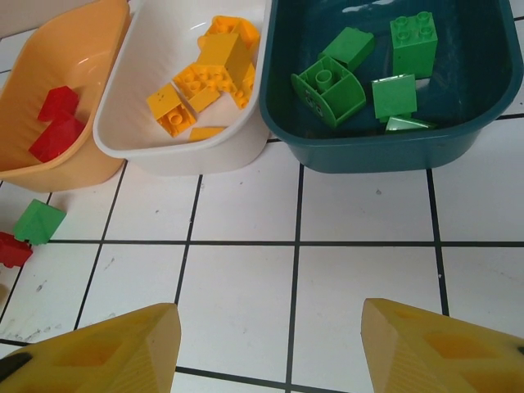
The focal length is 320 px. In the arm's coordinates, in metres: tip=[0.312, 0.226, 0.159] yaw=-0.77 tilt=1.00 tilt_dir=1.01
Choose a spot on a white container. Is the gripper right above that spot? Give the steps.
White container: pixel (159, 47)
Where the gripper would land: (339, 350)
Offset right in the image ≈ -0.160 m
Offset up in the image ≈ 0.326 m
Image right, in the arm's axes = (cos(yaw), sin(yaw)) = (cos(-0.77), sin(-0.77)) = (0.718, -0.696)
Image up, in the arm's axes = (-sin(yaw), cos(yaw)) = (0.696, 0.718)
Move = offset right × image right + offset up × image up = -0.160 × (0.718, -0.696) + 0.326 × (0.696, 0.718) = (0.112, 0.345) m
New position = tip + move = (0.312, 0.226) + (0.112, 0.345) = (0.424, 0.571) m
Distance to move = √(0.112² + 0.345²) = 0.363 m
Lined up (within 0.02 m)? 0.363 ≥ 0.02, so no
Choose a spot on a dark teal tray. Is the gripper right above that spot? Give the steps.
Dark teal tray: pixel (476, 81)
Where the gripper would land: (339, 350)
Offset right in the image ≈ 0.129 m
Offset up in the image ≈ 0.178 m
Image right, in the arm's axes = (cos(yaw), sin(yaw)) = (cos(-0.77), sin(-0.77)) = (0.718, -0.696)
Image up, in the arm's axes = (-sin(yaw), cos(yaw)) = (0.696, 0.718)
Move = offset right × image right + offset up × image up = 0.129 × (0.718, -0.696) + 0.178 × (0.696, 0.718) = (0.217, 0.038) m
New position = tip + move = (0.312, 0.226) + (0.217, 0.038) = (0.529, 0.264) m
Distance to move = √(0.217² + 0.038²) = 0.220 m
Lined up (within 0.02 m)? 0.220 ≥ 0.02, so no
